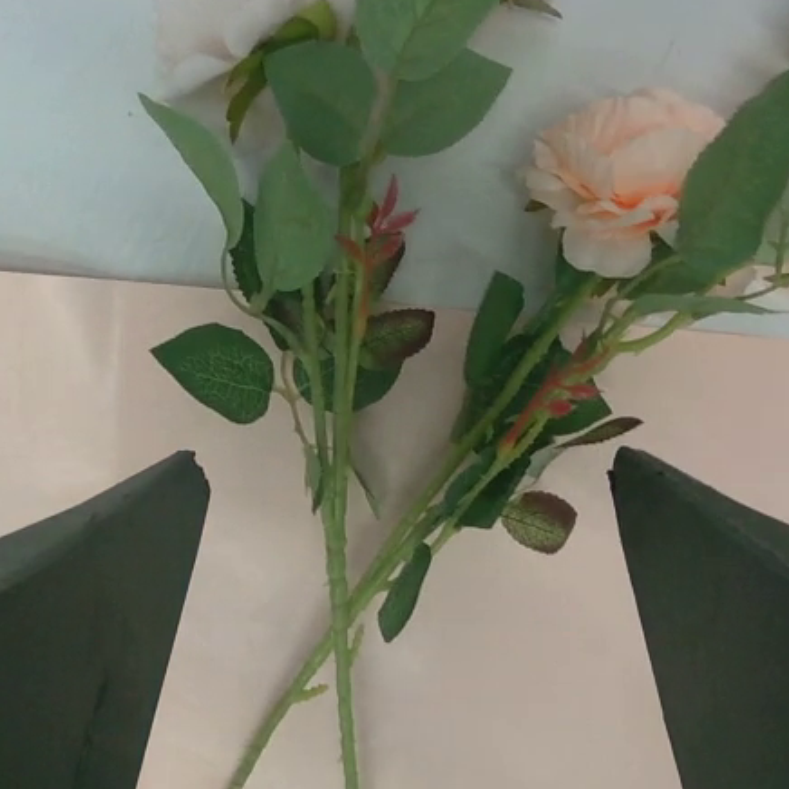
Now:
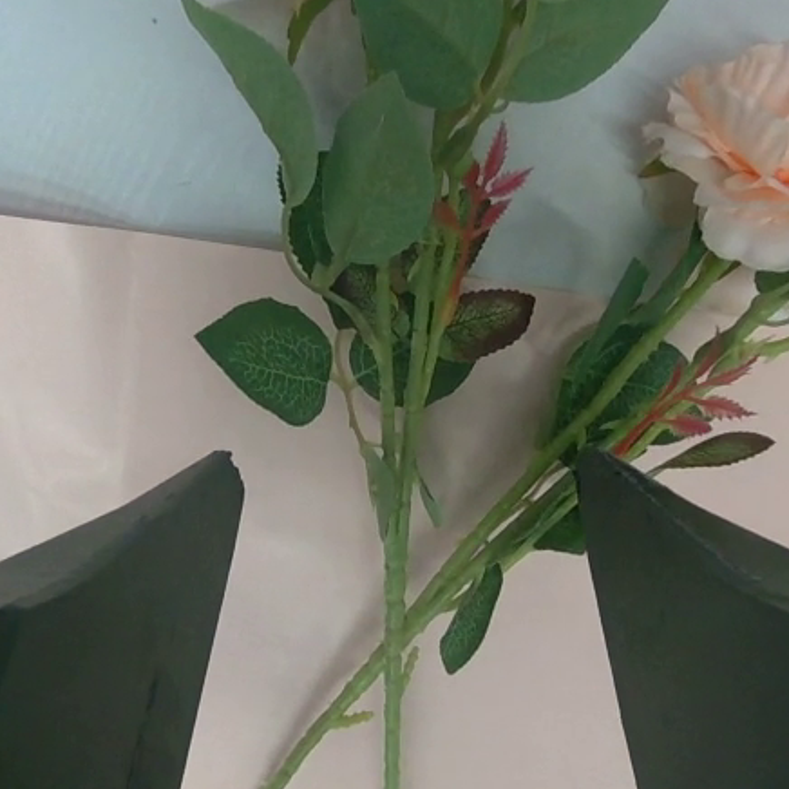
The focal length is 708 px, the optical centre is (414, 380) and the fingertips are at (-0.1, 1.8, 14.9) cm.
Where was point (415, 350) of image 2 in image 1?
[337, 360]
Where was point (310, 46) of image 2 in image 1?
[249, 125]
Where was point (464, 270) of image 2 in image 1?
[372, 293]
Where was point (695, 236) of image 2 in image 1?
[560, 253]
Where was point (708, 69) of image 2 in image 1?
[564, 121]
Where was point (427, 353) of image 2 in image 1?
[348, 363]
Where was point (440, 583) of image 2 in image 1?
[378, 565]
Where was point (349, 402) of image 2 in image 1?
[295, 411]
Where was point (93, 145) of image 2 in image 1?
[81, 214]
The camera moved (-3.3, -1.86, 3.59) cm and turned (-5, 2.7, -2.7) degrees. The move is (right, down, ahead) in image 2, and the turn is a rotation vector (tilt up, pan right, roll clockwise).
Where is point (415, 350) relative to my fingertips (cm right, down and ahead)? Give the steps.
Same point in image 1: (337, 360)
Lens distortion: small
Without the rotation = (337, 360) rotated by (5, -2.7, 2.7) degrees = (305, 293)
Shift in x = 305 − 415 = -110 px
Pixels from centre = 305 − 414 = -109 px
Depth = (focal length × move right − pixels from centre × move ahead) / shift = (708 × (-3.3) − (-109) × 3.59) / (-110) = (-2336.4 − (-391.31)) / (-110) = -1945.09 / (-110) = 17.7 cm
Right of the camera = (x − centre x) × depth / focal length = (415 − 414) × 17.7 / 708 = 0.0 cm
Down from the camera = (y − centre y) × depth / focal length = (350 − 380) × 17.7 / 708 = -0.8 cm
Offset = (right, down, depth) − fingertips = (0.0, -0.8, 17.7) − (-0.1, 1.8, 14.9) = (0.1, -2.6, 2.8) cm
If I closed now, would that point be between the fingertips? no
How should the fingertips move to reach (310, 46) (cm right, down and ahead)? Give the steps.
Same point in image 1: (249, 125)
Lens distortion: small
Without the rotation = (249, 125) rotated by (5, -2.7, 2.7) degrees = (221, 40)
Shift in x = 221 − 310 = -89 px
Pixels from centre = 221 − 414 = -193 px
Depth = (focal length × move right − pixels from centre × move ahead) / shift = (708 × (-3.3) − (-193) × 3.59) / (-89) = (-2336.4 − (-692.87)) / (-89) = -1643.53 / (-89) = 18.5 cm
Right of the camera = (x − centre x) × depth / focal length = (310 − 414) × 18.5 / 708 = -2.7 cm
Down from the camera = (y − centre y) × depth / focal length = (46 − 380) × 18.5 / 708 = -8.7 cm
Offset = (right, down, depth) − fingertips = (-2.7, -8.7, 18.5) − (-0.1, 1.8, 14.9) = (-2.6, -10.5, 3.6) cm
If I closed now, would that point be between the fingertips? no
